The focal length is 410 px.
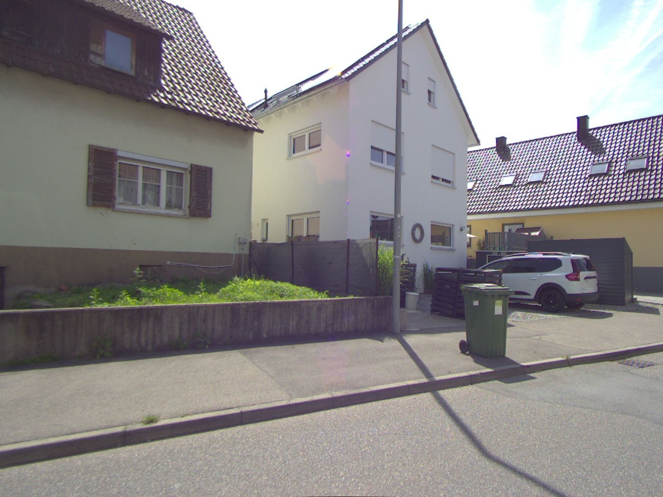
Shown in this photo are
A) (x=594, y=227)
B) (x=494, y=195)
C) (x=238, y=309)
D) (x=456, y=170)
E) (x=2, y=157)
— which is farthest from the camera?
(x=494, y=195)

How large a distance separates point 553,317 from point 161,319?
8909 mm

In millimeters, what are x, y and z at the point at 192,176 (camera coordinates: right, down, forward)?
(-3639, -1811, 10822)

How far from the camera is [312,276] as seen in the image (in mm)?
9987

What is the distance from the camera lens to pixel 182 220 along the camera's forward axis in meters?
10.8

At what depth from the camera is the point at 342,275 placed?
9118mm

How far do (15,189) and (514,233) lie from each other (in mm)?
16478

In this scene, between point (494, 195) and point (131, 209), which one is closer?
point (131, 209)

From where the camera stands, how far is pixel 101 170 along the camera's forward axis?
9.51 m

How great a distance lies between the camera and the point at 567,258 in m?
11.3

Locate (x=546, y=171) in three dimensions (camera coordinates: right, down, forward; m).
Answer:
(11.47, -3.96, 21.40)

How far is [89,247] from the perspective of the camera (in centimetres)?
932

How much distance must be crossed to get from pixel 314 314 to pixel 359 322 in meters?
1.01

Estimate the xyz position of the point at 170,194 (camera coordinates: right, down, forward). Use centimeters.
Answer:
(-427, -137, 1100)

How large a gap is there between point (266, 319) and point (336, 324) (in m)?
1.36

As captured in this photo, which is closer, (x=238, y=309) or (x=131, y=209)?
(x=238, y=309)

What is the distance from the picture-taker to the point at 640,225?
57.3ft

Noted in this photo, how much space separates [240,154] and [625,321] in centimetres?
1081

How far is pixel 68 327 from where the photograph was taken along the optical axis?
592 centimetres

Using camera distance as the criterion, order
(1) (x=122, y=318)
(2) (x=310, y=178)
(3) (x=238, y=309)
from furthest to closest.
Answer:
(2) (x=310, y=178) > (3) (x=238, y=309) > (1) (x=122, y=318)

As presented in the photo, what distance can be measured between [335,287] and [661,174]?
16.8m

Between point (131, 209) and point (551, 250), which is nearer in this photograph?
point (131, 209)

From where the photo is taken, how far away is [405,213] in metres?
14.8
